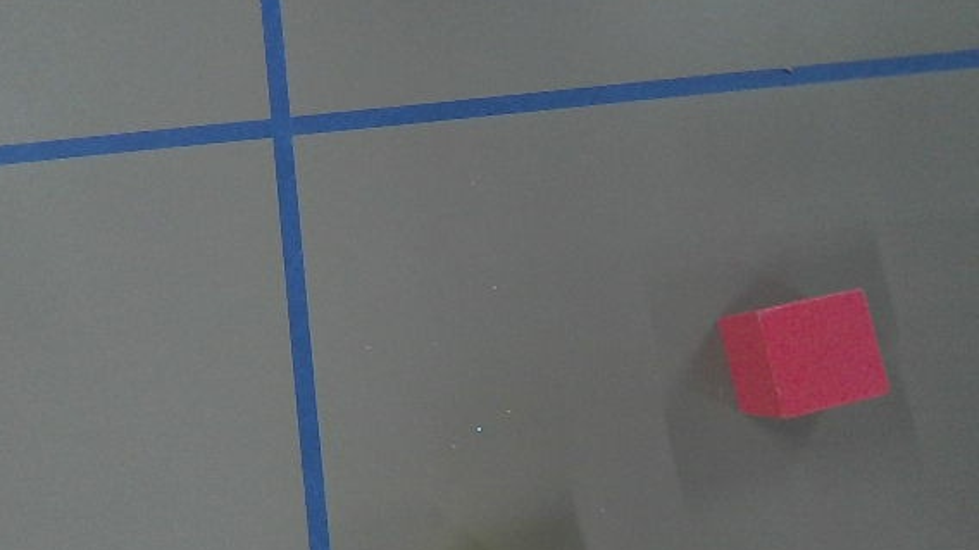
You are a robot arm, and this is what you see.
Prompt: Estimate how far from the lens the red block at pixel (x=804, y=357) is. (Unit: metres)
Response: roughly 0.359 meters

Prompt: gripper aperture needed for the red block at pixel (x=804, y=357) in metres?
Response: roughly 0.067 meters

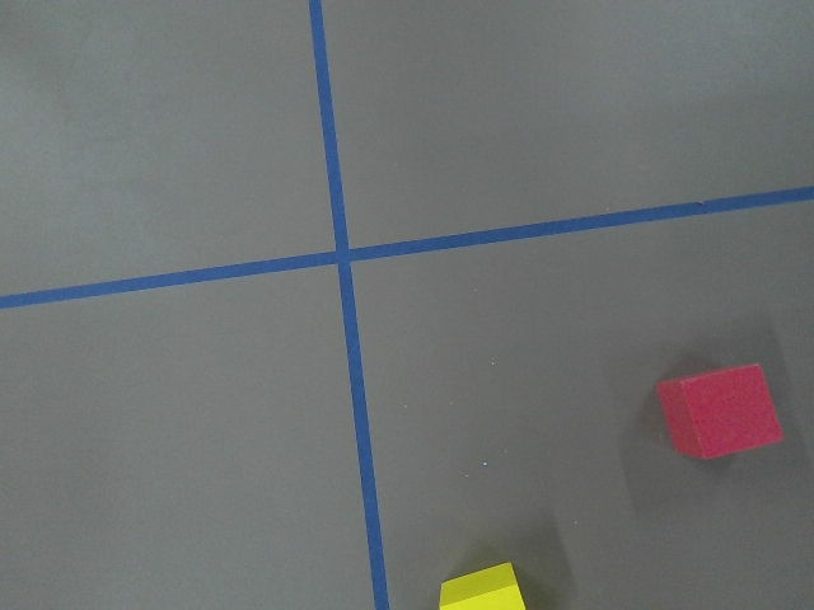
Prompt: Estimate how far from the lens the red block at pixel (x=719, y=412) is. (Unit: metres)
Response: roughly 0.366 meters

